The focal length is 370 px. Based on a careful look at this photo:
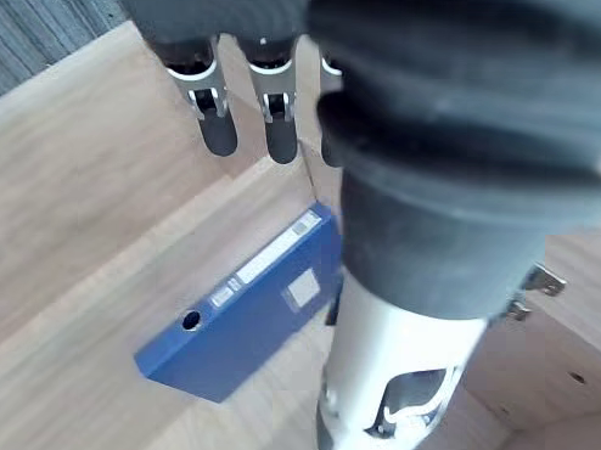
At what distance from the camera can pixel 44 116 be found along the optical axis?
608 mm

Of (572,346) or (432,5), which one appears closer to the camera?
(432,5)

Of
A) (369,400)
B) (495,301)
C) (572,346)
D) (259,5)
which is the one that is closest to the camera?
(259,5)

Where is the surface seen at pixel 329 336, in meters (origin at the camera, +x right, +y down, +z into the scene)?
(0.047, 0.180, 0.596)

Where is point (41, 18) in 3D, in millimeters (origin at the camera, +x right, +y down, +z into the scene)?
(-391, -313, 585)

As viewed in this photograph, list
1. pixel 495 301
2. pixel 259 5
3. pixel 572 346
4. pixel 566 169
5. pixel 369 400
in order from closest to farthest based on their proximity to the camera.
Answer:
pixel 259 5 < pixel 566 169 < pixel 495 301 < pixel 369 400 < pixel 572 346

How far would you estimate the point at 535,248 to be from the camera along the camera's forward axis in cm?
11.0

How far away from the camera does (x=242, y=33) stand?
69 mm

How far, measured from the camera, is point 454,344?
0.426 feet

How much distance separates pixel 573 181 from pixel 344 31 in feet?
0.227

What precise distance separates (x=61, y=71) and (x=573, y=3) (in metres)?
0.695

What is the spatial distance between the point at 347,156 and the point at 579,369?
27.7cm

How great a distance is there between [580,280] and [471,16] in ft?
0.686

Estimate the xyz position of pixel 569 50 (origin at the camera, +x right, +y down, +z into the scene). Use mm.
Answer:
(53, -35, 70)

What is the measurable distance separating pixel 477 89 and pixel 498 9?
0.049 feet

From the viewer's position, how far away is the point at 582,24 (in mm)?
69

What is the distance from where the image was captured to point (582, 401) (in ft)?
0.922

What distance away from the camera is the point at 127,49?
2.042ft

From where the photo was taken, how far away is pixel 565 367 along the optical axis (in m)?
0.273

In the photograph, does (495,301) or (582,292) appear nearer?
(495,301)

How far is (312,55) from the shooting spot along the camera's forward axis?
0.298 metres

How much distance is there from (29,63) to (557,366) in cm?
79.6

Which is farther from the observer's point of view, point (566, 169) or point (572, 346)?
point (572, 346)
